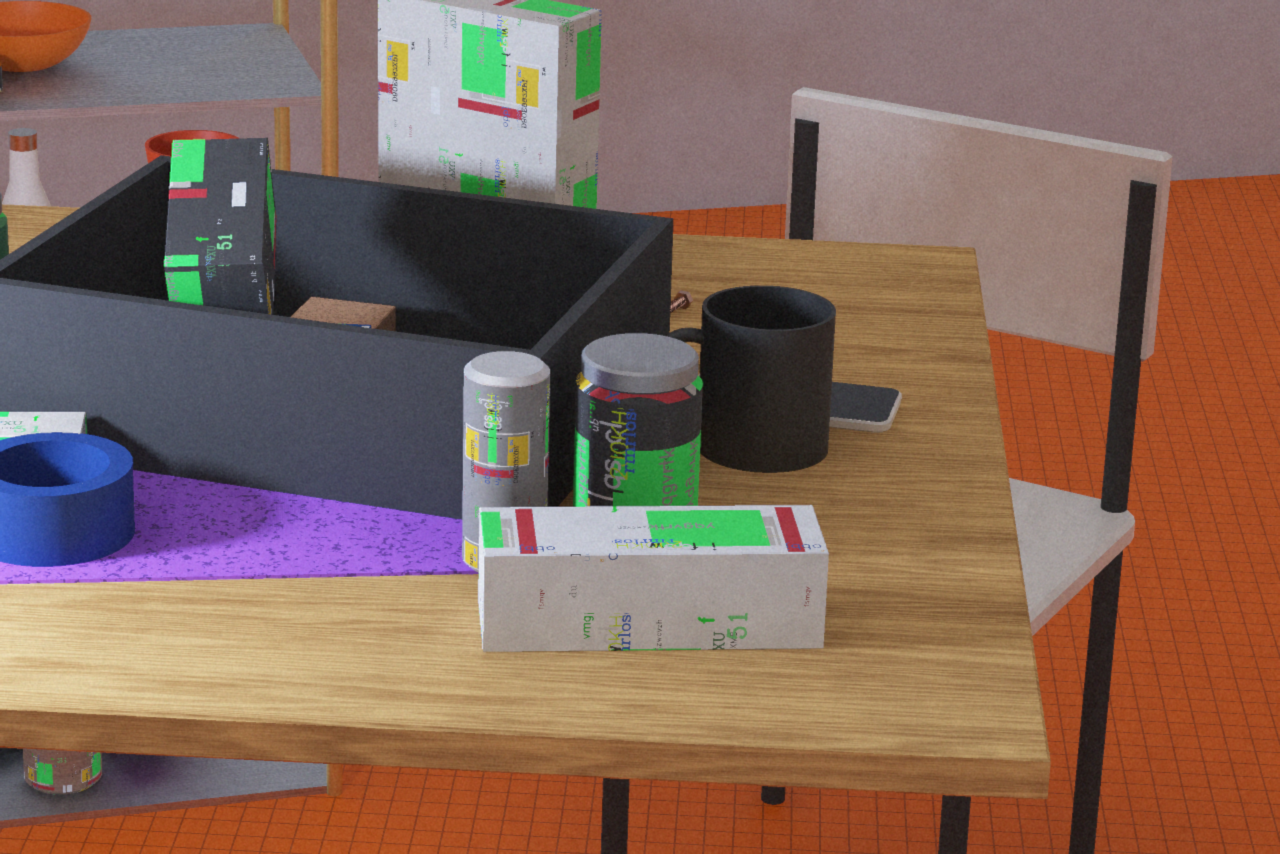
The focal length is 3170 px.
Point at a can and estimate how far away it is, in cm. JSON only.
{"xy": [503, 438], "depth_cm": 194.4}
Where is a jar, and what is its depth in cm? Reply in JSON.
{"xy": [637, 423], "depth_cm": 200.1}
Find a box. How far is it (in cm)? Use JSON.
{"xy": [490, 98], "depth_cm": 247.1}
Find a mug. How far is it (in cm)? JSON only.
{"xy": [765, 377], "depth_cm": 213.2}
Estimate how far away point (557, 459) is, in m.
2.072
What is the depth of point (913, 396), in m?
2.299
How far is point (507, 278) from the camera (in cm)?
231.6
